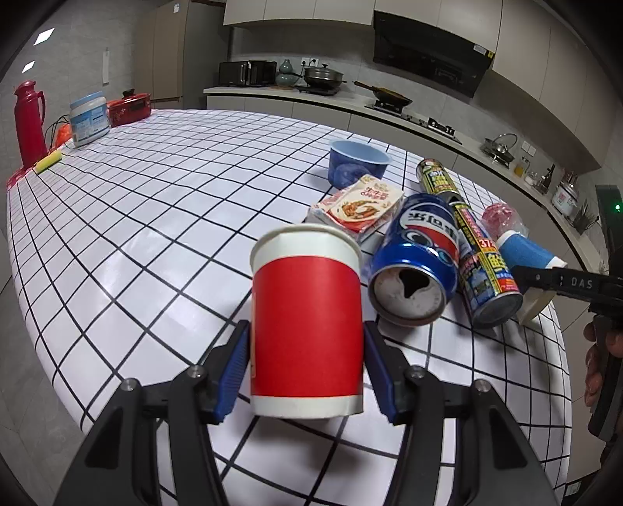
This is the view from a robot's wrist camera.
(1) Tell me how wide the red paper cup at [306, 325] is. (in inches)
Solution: Best guess: 1.9 inches.
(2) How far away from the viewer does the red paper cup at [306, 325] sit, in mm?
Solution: 90 millimeters or so.
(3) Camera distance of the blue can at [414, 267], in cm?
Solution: 12.4 centimeters or so.
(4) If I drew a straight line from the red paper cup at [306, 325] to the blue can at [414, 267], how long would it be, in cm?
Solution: That's roughly 7.3 centimeters.
